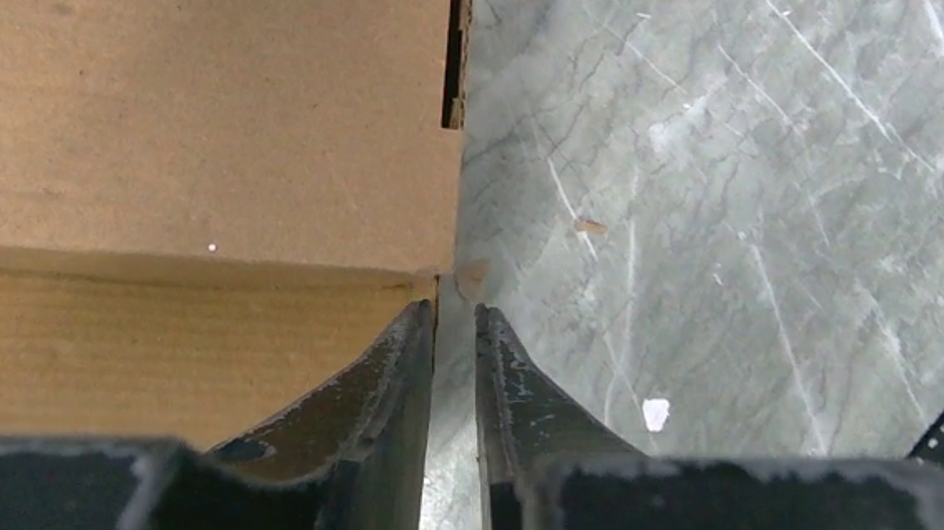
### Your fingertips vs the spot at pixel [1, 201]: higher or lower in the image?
The fingertips are lower in the image.

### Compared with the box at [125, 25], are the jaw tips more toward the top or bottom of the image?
The jaw tips are closer to the bottom edge than the box at [125, 25].

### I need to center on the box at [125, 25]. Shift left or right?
Going by the photo, left.

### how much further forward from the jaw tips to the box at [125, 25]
I'd say 0.033 m.

